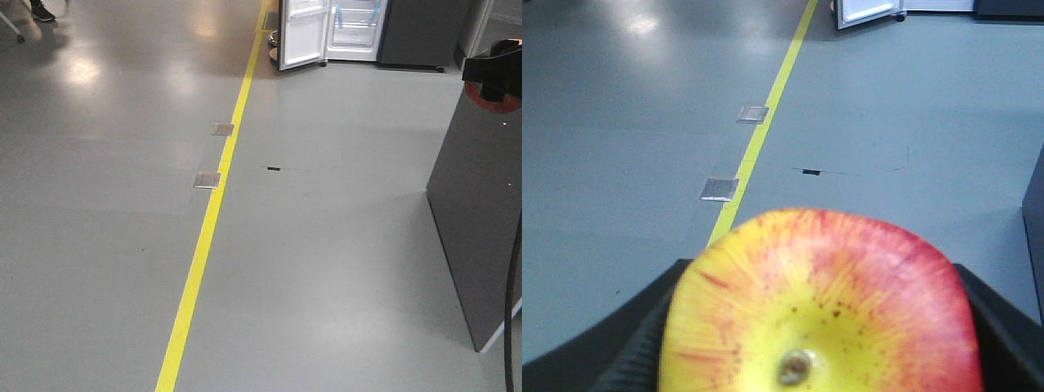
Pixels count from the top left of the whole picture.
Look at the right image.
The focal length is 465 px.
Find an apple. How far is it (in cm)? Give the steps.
Pixel: (833, 279)
Endpoints: (667, 314), (971, 314)
Size in the image = 971 - 667 = 304 px
Actual size ~ 6.0 cm
Distance from the camera = focal length * actual size / size in the image = 465 * 6.0 / 304 = 9.2 cm
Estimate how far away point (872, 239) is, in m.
0.099
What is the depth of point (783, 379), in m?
0.087
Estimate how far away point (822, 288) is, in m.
0.093
